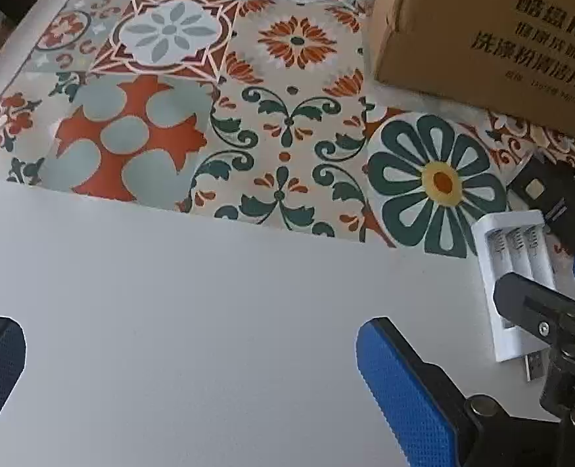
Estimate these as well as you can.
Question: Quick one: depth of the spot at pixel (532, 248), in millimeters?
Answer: Around 197 mm.

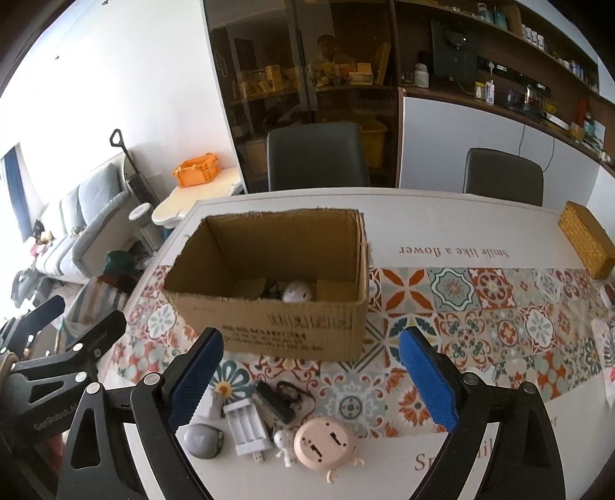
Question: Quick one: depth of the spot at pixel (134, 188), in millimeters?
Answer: Around 1419 mm.

